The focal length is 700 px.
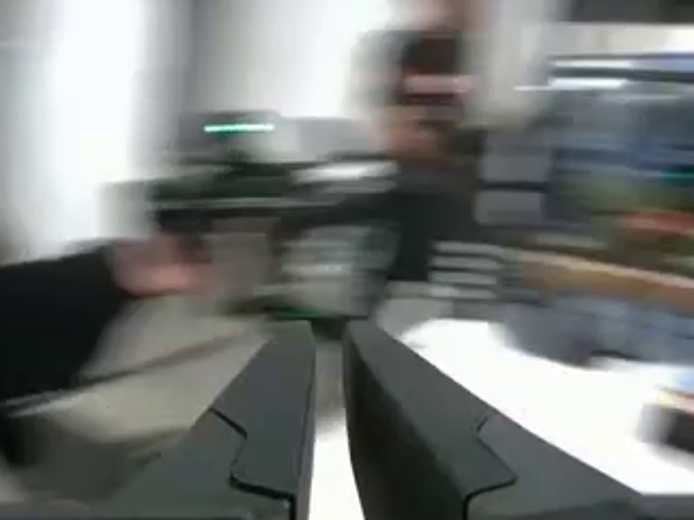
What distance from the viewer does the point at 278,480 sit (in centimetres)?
6.0

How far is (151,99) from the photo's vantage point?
9.188 feet

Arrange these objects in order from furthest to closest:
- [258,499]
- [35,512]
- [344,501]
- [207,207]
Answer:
[207,207], [344,501], [258,499], [35,512]

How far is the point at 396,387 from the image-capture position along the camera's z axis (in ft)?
0.270

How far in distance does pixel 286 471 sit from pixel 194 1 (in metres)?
2.983

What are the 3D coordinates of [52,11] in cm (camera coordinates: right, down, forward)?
(-111.3, -93.9, 251.8)

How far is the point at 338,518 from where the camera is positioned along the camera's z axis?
19.71 inches

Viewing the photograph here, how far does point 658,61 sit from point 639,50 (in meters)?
0.142

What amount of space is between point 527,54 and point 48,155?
190.3 cm

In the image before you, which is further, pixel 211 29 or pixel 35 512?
pixel 211 29

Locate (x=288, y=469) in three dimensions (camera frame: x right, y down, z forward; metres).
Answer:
(-0.005, 0.019, 0.063)

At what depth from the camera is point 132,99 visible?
2762 mm

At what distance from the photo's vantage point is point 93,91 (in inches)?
105.64

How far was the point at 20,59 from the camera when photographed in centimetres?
252.1

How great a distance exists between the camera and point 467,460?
0.217ft

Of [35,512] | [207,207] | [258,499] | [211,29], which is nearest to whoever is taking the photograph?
[35,512]

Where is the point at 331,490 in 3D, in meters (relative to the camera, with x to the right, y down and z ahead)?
(-0.013, 0.176, 0.540)

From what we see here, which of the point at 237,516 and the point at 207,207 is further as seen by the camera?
the point at 207,207

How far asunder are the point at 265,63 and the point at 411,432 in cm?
301.6

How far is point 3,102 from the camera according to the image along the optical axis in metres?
2.536

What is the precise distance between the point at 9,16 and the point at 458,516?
2.830m

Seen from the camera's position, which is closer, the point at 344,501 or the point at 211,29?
the point at 344,501

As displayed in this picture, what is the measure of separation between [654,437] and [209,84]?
251.1 cm
